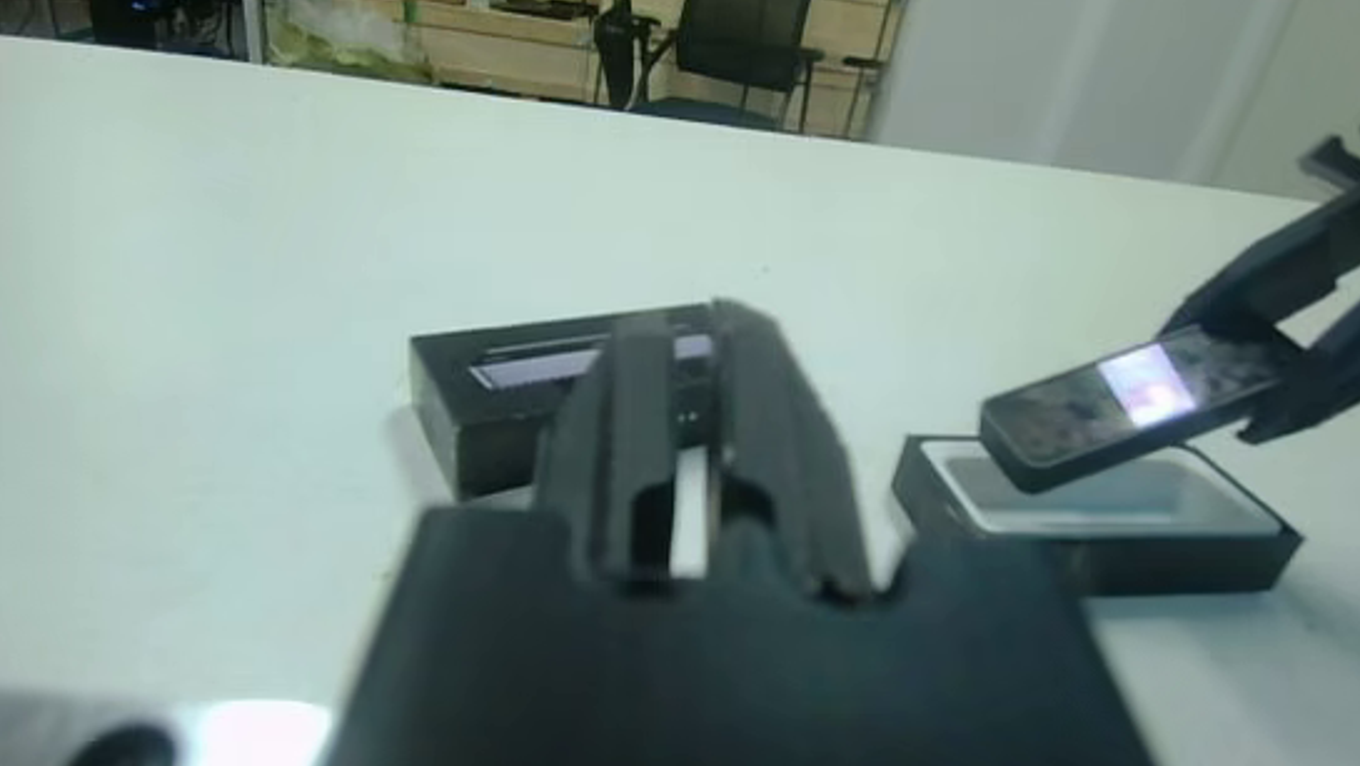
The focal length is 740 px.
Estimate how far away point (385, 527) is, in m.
0.19
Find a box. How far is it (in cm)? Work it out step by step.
Pixel: (1156, 525)
Edge pixels: (905, 510), (1291, 528)
Apparent span = √((1291 − 905)² + (528 − 510)²) = 386 px
Actual span ≈ 11.1 cm
Depth = focal length × actual span ÷ apparent span = 740 × 11.1 ÷ 386 = 21.3 cm
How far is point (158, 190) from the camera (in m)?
0.35
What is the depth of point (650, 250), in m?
0.39
